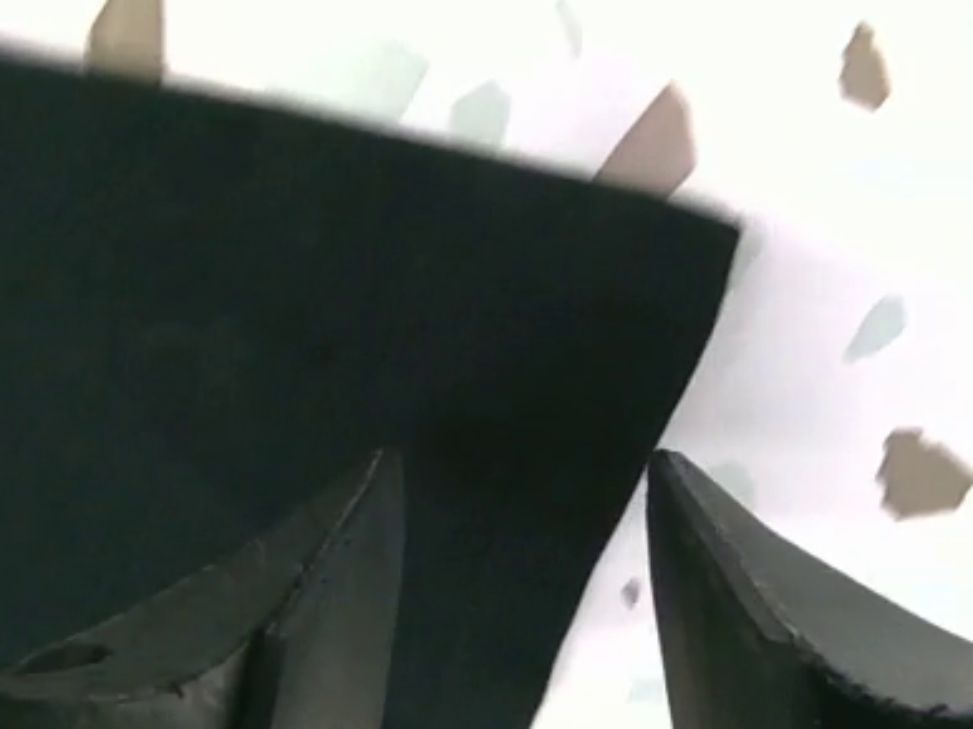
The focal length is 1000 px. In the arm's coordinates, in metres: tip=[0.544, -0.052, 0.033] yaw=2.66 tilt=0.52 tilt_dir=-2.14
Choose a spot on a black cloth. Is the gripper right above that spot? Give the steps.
Black cloth: pixel (49, 326)
Where the gripper would land: (518, 428)
Offset right in the image ≈ -0.074 m
Offset up in the image ≈ 0.020 m
Image right, in the arm's axes = (cos(yaw), sin(yaw)) = (cos(2.66), sin(2.66)) = (-0.886, 0.463)
Image up, in the arm's axes = (-sin(yaw), cos(yaw)) = (-0.463, -0.886)
Move = offset right · image right + offset up · image up = -0.074 · (-0.886, 0.463) + 0.020 · (-0.463, -0.886) = (0.056, -0.052) m
New position = tip + move = (0.544, -0.052) + (0.056, -0.052) = (0.600, -0.104) m
Length of the move = √(0.056² + (-0.052)²) = 0.076 m
Lined up (within 0.02 m)? 0.076 ≥ 0.02, so no
